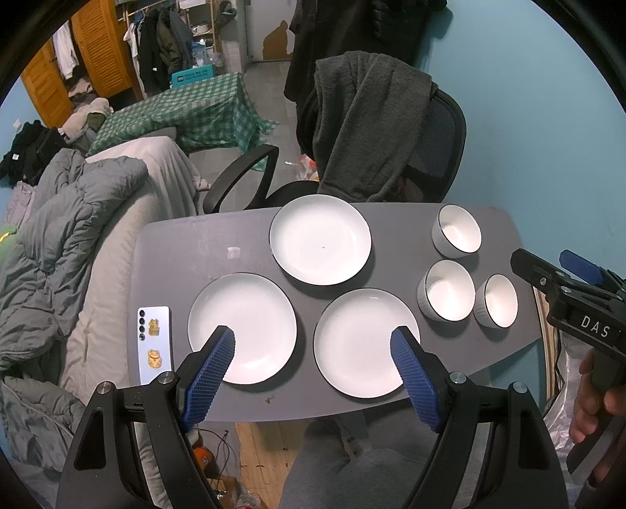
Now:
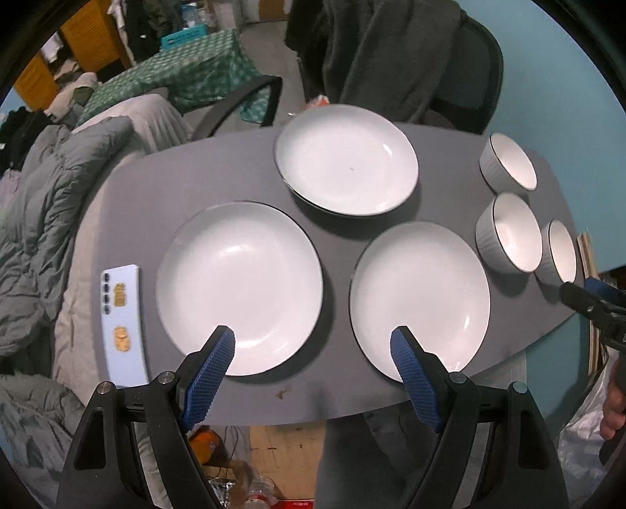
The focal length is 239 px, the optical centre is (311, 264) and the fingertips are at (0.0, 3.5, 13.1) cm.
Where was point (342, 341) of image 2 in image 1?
[310, 368]
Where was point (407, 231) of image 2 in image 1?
[358, 295]
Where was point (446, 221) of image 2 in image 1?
[391, 284]
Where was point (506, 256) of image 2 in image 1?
[434, 311]
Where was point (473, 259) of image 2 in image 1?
[407, 314]
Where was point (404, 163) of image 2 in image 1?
[361, 244]
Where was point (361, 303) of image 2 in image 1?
[322, 344]
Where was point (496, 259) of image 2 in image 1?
[430, 312]
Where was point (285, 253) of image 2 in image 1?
[273, 308]
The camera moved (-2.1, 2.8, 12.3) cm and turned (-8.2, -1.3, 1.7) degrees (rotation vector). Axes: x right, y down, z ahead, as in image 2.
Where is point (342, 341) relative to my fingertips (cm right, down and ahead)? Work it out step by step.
In image 1: (310, 368)
Lens distortion: too large to triangulate
Estimated depth ~ 22.3 cm
Right of the camera ~ 3.0 cm
Down from the camera ~ 7.5 cm
Offset = (right, down, depth) - fingertips = (3.0, 7.5, 22.3) - (0.0, 3.5, 13.1) = (3.0, 4.0, 9.2) cm
Between the fingers? no
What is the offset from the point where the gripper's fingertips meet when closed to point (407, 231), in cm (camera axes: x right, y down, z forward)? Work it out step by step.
In image 1: (358, 295)
Lens distortion: too large to triangulate
Estimated depth ~ 23.2 cm
Right of the camera ~ 9.9 cm
Down from the camera ~ -3.4 cm
Offset = (right, down, depth) - fingertips = (9.9, -3.4, 23.2) - (0.0, 3.5, 13.1) = (9.9, -6.9, 10.1) cm
Between the fingers? no
